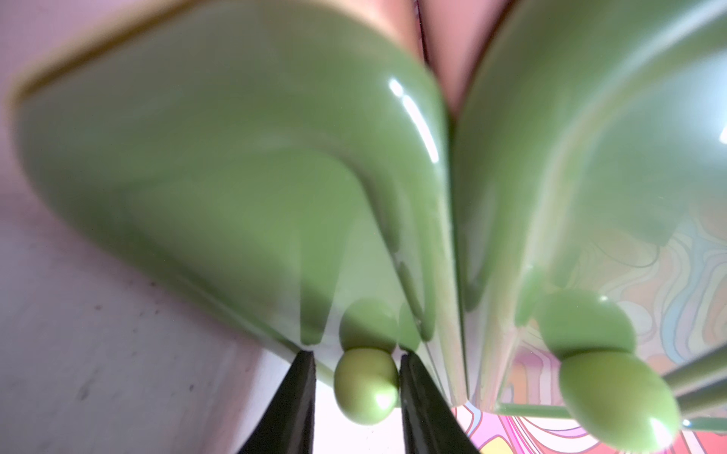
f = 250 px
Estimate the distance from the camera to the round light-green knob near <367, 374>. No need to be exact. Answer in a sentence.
The depth is 87mm.
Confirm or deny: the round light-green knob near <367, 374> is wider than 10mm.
Yes
